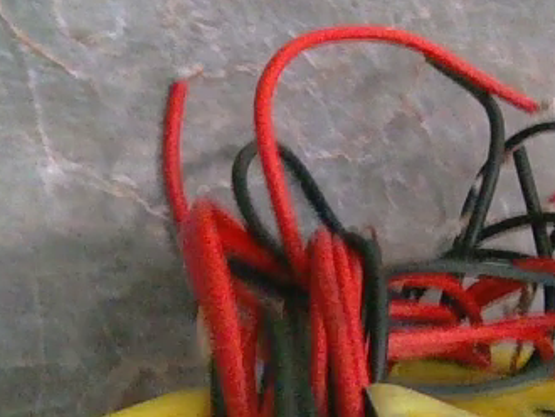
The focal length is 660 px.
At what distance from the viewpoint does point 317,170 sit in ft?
0.553

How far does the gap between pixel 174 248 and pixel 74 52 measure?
0.144 ft

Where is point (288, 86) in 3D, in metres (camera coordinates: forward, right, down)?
(0.166, 0.003, -0.031)

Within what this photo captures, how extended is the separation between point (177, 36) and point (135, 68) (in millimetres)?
14

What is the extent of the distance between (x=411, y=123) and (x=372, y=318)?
10.3cm

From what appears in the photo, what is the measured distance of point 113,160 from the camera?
0.132m

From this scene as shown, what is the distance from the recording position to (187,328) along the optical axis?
0.139m

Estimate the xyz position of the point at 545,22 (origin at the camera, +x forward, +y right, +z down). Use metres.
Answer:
(0.265, 0.109, -0.076)

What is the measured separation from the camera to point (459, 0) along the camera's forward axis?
0.734 ft

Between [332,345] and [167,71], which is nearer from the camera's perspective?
[332,345]

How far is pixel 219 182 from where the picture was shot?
14.8cm

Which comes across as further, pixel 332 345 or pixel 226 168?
pixel 226 168

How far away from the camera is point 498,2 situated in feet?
0.792

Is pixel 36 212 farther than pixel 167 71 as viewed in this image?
No

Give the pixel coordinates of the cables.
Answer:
(328,281)

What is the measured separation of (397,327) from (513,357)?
0.141 feet

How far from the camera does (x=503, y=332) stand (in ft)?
0.434

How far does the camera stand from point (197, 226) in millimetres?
92
